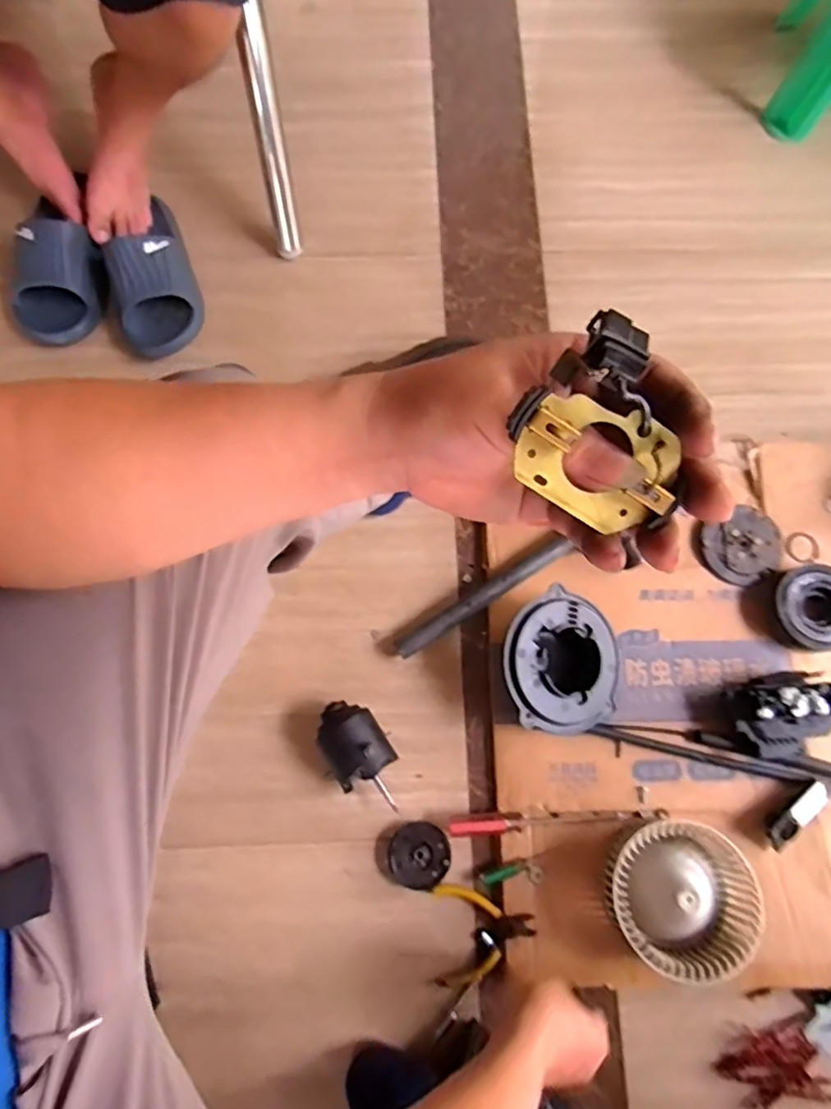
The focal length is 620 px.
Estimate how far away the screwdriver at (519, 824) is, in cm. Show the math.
Edge pixels: (445, 827), (631, 816)
Actual span parallel to the image plane ≈ 20.9 cm
Span in the image = √((631 − 445)² + (827 − 816)²) = 186 px
Distance from the camera = focal length × actual span ÷ span in the image = 620 × 20.9 ÷ 186 = 69.7 cm
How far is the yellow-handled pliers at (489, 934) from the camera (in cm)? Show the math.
Edge pixels: (453, 884), (453, 988)
Actual span parallel to the image plane ≈ 11.4 cm
Span in the image = 988 − 884 = 104 px
Distance from the camera = focal length × actual span ÷ span in the image = 620 × 11.4 ÷ 104 = 68.0 cm
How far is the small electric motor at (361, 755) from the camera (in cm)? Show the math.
Edge pixels: (330, 703), (395, 811)
Actual span parallel to the image plane ≈ 14.5 cm
Span in the image = √((395 − 330)² + (811 − 703)²) = 126 px
Distance from the camera = focal length × actual span ÷ span in the image = 620 × 14.5 ÷ 126 = 71.3 cm
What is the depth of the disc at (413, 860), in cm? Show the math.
Edge pixels: (417, 820), (417, 891)
Actual span parallel to the image plane ≈ 8.1 cm
Span in the image = 891 − 820 = 71 px
Distance from the camera = focal length × actual span ÷ span in the image = 620 × 8.1 ÷ 71 = 70.7 cm
